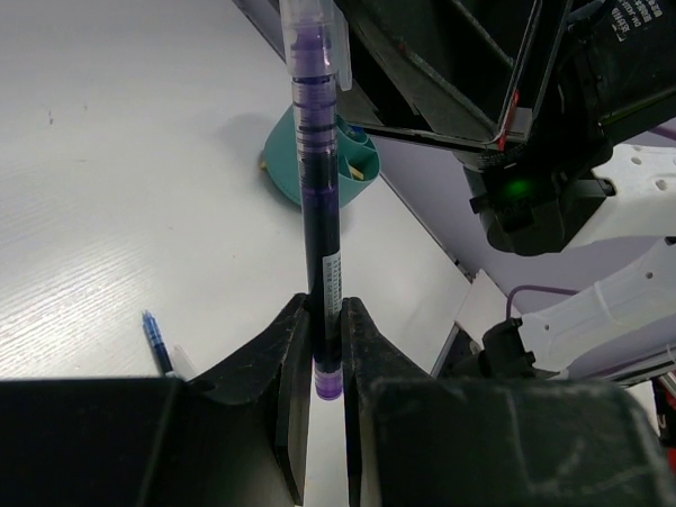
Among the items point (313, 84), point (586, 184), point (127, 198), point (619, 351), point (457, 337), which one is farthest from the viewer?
point (619, 351)

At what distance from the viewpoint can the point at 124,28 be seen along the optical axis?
22.86 inches

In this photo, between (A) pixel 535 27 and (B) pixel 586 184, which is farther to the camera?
(B) pixel 586 184

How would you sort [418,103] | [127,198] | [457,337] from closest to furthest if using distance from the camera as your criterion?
1. [418,103]
2. [127,198]
3. [457,337]

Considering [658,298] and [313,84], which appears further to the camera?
[658,298]

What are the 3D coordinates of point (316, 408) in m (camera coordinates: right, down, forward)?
(-0.023, 0.165, 0.466)

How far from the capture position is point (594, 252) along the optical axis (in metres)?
0.758

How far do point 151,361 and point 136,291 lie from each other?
0.220 ft

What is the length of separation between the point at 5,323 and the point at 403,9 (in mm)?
369

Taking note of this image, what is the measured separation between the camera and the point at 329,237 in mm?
116

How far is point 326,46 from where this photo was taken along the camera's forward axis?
94 millimetres

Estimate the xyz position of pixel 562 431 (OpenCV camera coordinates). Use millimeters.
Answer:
(16, 13, 31)

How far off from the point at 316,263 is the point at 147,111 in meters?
0.498

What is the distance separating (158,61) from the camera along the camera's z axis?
0.589 m

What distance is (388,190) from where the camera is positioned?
79.6 centimetres

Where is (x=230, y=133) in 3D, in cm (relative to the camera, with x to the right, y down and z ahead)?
(-14.8, -16.5, 60.4)

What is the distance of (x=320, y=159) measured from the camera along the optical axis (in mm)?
104

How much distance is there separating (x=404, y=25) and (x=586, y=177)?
0.219m

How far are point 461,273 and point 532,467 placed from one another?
2.664 ft

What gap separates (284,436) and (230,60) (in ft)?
2.372

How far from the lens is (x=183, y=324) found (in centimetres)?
42.0

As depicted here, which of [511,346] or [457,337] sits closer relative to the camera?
[511,346]

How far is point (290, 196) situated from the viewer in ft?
1.931
